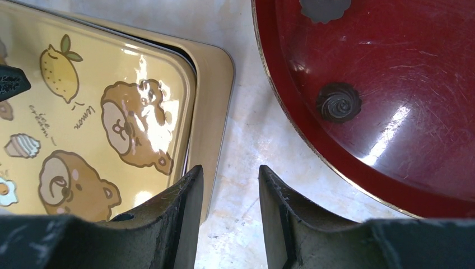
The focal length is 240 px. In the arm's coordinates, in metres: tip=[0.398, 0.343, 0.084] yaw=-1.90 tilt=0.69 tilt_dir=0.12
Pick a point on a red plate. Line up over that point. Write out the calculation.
Red plate: pixel (395, 50)
Where the gripper would land: (256, 143)
Gap right in the picture ≈ 0.090 m
Gap up in the picture ≈ 0.073 m
Picture right, in the arm's axes = (cos(yaw), sin(yaw)) = (cos(-1.90), sin(-1.90)) = (-0.323, -0.946)
Picture up, in the arm's axes = (-sin(yaw), cos(yaw)) = (0.946, -0.323)
Move = gap right * picture right + gap up * picture up = 0.090 * (-0.323, -0.946) + 0.073 * (0.946, -0.323) = (0.040, -0.109) m
Goal = tip + move = (0.398, 0.343) + (0.040, -0.109) = (0.438, 0.234) m
Length of the move = sqrt(0.040^2 + (-0.109)^2) = 0.116 m
Lined up before moving (within 0.02 m)? 0.116 >= 0.02, so no
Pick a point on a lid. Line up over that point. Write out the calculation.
Lid: pixel (94, 133)
Where the gripper would land: (256, 143)
Gap right in the picture ≈ -0.095 m
Gap up in the picture ≈ 0.017 m
Picture right, in the arm's axes = (cos(yaw), sin(yaw)) = (cos(-1.90), sin(-1.90)) = (-0.323, -0.946)
Picture up, in the arm's axes = (-sin(yaw), cos(yaw)) = (0.946, -0.323)
Move = gap right * picture right + gap up * picture up = -0.095 * (-0.323, -0.946) + 0.017 * (0.946, -0.323) = (0.047, 0.084) m
Goal = tip + move = (0.398, 0.343) + (0.047, 0.084) = (0.445, 0.427) m
Length of the move = sqrt(0.047^2 + 0.084^2) = 0.096 m
Lined up before moving (within 0.02 m)? 0.096 >= 0.02, so no
